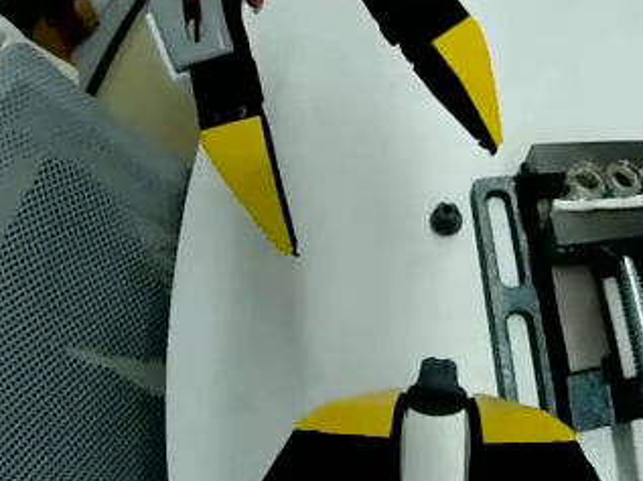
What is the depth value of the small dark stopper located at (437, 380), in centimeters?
About 12.1 cm from the camera.
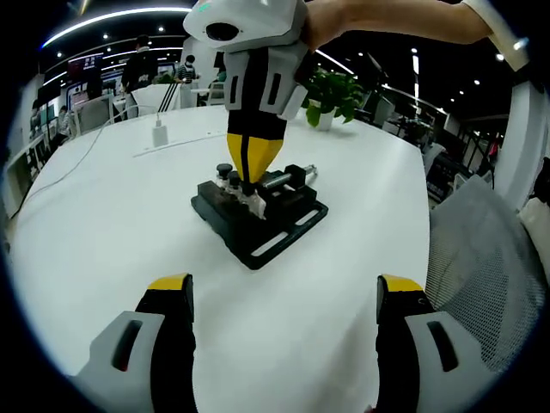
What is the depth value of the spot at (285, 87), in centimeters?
About 11.7 cm from the camera.
